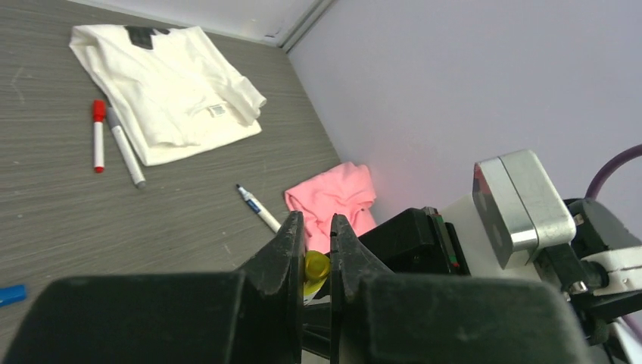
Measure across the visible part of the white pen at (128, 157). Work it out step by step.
Actual size ≈ 12.2 cm
Endpoints: (107, 108), (142, 187)
Apparent size = √((142 - 107)² + (187 - 108)²) = 86 px
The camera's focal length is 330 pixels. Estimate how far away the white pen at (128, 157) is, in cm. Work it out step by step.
Depth = focal length · actual size / apparent size = 330 · 12.2 / 86 = 46.8 cm
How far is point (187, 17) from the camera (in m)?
0.644
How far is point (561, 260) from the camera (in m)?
0.120
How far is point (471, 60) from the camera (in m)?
0.619
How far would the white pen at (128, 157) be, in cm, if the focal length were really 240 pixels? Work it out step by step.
Depth = focal length · actual size / apparent size = 240 · 12.2 / 86 = 34.0 cm
